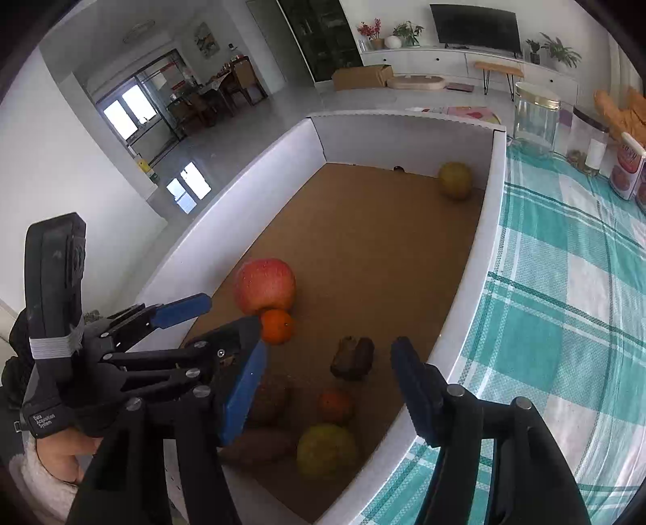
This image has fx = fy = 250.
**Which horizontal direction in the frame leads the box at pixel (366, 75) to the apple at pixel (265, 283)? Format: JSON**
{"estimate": "left"}

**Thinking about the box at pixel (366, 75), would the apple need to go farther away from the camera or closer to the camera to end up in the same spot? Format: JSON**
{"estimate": "farther"}

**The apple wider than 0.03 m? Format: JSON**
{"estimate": true}

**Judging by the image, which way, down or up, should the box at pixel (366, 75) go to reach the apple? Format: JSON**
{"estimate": "down"}

